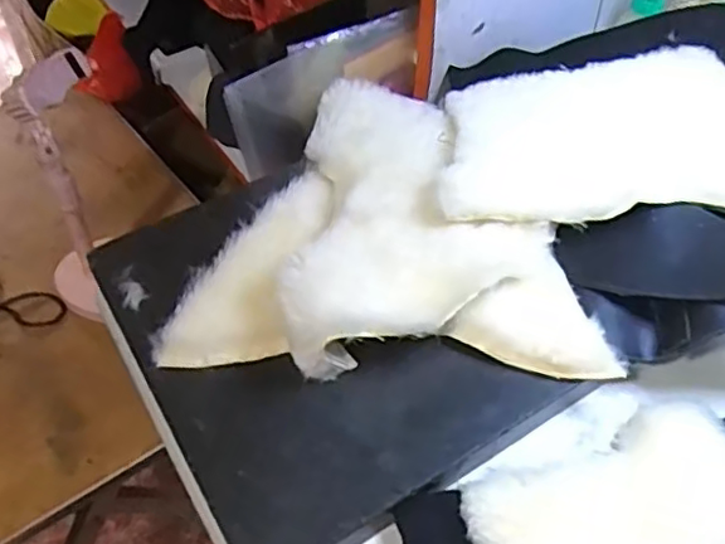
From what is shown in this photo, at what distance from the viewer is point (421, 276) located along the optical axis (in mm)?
422

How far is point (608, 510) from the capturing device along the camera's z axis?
0.38 meters

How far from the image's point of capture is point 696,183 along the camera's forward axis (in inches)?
18.29

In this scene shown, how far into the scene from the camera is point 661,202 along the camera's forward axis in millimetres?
455

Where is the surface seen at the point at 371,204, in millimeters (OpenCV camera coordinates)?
(6, -42, 468)

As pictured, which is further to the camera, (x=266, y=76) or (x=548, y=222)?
(x=266, y=76)

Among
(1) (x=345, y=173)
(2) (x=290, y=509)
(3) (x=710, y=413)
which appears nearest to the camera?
(2) (x=290, y=509)

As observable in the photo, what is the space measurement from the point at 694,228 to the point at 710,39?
0.18 m

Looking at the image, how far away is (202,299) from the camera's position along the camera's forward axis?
45.0cm

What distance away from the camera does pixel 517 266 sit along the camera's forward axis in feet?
1.44

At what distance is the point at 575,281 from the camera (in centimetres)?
45.4

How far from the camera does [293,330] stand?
0.41 m

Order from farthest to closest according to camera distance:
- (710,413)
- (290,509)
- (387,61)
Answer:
(387,61) > (710,413) > (290,509)

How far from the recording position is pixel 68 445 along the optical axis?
689mm

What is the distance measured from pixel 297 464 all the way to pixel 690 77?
1.210 feet

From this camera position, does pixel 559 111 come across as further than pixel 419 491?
Yes

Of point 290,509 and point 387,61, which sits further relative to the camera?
point 387,61

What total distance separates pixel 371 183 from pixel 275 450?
178mm

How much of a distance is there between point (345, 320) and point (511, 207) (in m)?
0.13

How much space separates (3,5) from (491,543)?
8.376 ft

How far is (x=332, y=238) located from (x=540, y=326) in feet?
0.43

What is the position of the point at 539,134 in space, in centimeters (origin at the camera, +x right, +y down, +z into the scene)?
(11.7, -9.1, 48.9)

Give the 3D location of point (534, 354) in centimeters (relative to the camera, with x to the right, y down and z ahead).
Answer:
(9.8, 4.7, 42.3)
